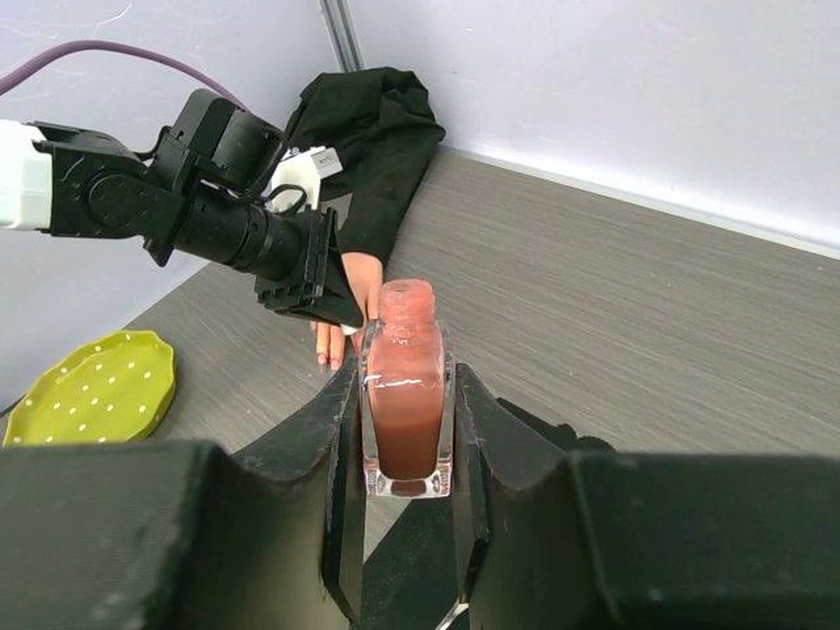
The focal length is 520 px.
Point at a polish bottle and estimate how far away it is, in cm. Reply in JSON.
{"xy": [407, 366], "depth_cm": 10.6}
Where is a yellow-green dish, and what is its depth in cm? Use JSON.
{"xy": [109, 393], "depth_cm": 58.8}
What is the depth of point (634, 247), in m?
0.588
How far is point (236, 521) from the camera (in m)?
0.044
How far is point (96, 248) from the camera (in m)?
0.690
